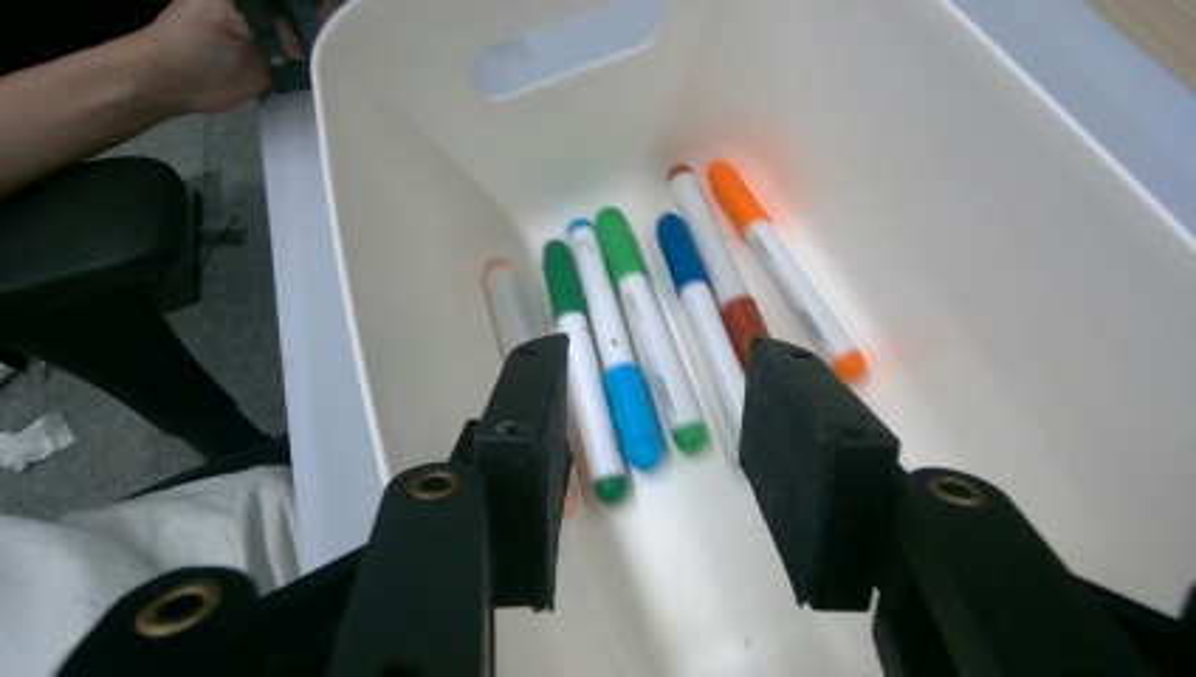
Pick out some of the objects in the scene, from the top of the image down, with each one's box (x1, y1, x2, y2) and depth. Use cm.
1. white plastic bin: [316, 0, 1196, 677], 18.9 cm
2. black chair: [0, 158, 268, 460], 33.0 cm
3. orange marker: [708, 161, 869, 381], 31.0 cm
4. green marker: [595, 206, 708, 454], 27.0 cm
5. blue marker: [657, 214, 745, 440], 29.1 cm
6. blue marker: [567, 220, 666, 471], 26.2 cm
7. green marker: [542, 240, 629, 502], 27.3 cm
8. orange marker: [482, 257, 550, 358], 28.8 cm

